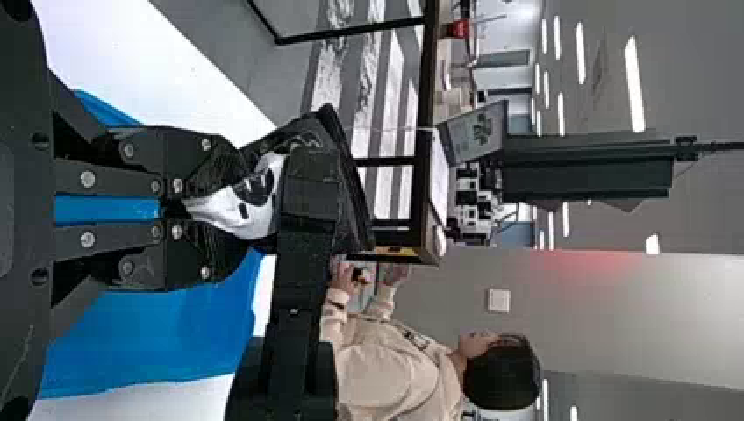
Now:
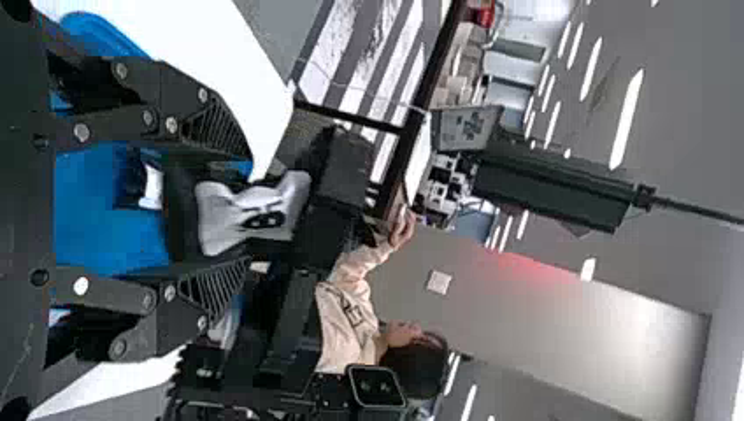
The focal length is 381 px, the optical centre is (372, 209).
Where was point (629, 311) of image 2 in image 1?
[715, 276]
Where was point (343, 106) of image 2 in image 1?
[353, 152]
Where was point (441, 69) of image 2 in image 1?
[434, 87]
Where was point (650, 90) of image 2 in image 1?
[648, 52]
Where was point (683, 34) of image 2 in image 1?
out of view
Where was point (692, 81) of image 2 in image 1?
[689, 29]
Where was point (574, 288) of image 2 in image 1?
[644, 267]
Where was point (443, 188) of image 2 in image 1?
[473, 209]
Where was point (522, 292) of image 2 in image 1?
[589, 286]
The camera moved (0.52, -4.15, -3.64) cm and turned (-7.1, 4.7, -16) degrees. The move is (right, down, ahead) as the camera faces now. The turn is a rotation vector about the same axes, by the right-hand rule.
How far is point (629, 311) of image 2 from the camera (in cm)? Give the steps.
In image 1: (715, 276)
Lens distortion: small
With the camera's turn undone = (715, 276) rotated by (7.1, -4.7, 16) degrees = (633, 305)
Parallax in y = 305 - 311 = -6 px, too small to triangulate
Depth ≈ 206.3 cm
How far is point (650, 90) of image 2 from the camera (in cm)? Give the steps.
In image 1: (648, 52)
Lens distortion: small
With the camera's turn undone = (648, 52) rotated by (7.1, -4.7, 16) degrees = (652, 85)
Parallax in y = 85 - 90 = -5 px, too small to triangulate
Depth ≈ 407.4 cm
